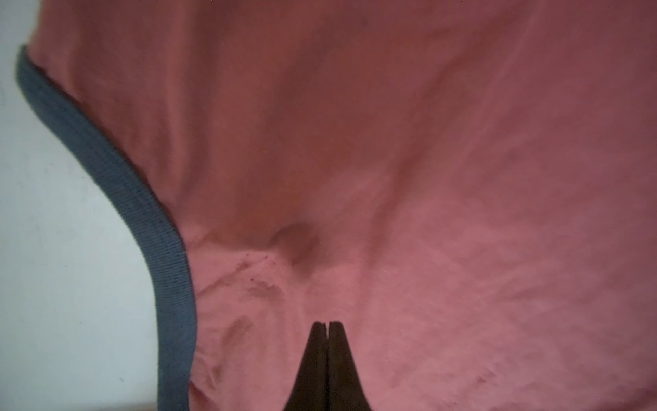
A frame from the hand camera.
1. how far apart point (412, 173) and point (155, 70)
Measure in millimetres. Tell me briefly.
Just about 111 mm.
2. Find the distance between point (412, 173) and the camera. Measure in millimetres. Tell me briefly.
It's about 105 mm away.
3. Let me know whether point (185, 95) is farther from the camera than 50 mm.
yes
4. what is distance of point (369, 376) to the camera
Measure in millimetres. Tell me briefly.
Somewhere near 152 mm.
5. Which is closer to where the photo was taken from, point (355, 58) or point (118, 220)? Tell me briefly.
point (355, 58)
6. Camera-to-point (155, 70) range? Measure in millimetres. Tell me briefly.
Roughly 87 mm from the viewpoint.
7. what's the real distance point (369, 376) to point (185, 95)
Measure in millimetres. Tell me briefly.
Roughly 179 mm in a straight line.
